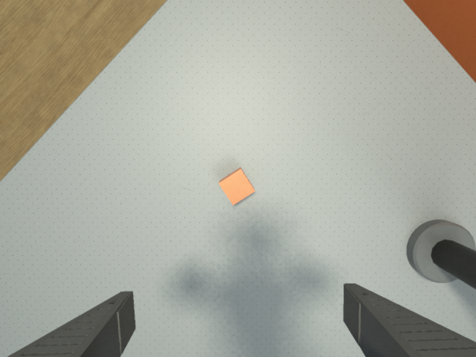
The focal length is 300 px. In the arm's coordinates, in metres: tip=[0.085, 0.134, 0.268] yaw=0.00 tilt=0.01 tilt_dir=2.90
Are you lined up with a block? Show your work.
Block: pixel (236, 186)
Spot straight below the gripper: (237, 197)
Gap right in the image ≈ 0.000 m
Gap up in the image ≈ 0.016 m
Image right, in the arm's axes = (cos(yaw), sin(yaw)) = (cos(0.00), sin(0.00)) = (1.000, 0.000)
Image up, in the arm's axes = (-sin(yaw), cos(yaw)) = (0.000, 1.000)
Move = gap right × image right + gap up × image up = 0.000 × (1.000, 0.000) + 0.016 × (0.000, 1.000) = (0.000, 0.016) m
Goal = tip + move = (0.085, 0.134) + (0.000, 0.016) = (0.085, 0.150) m
Length of the move = √(0.000² + 0.016²) = 0.016 m
Lined up (within 0.02 m)? 0.016 < 0.02, so yes
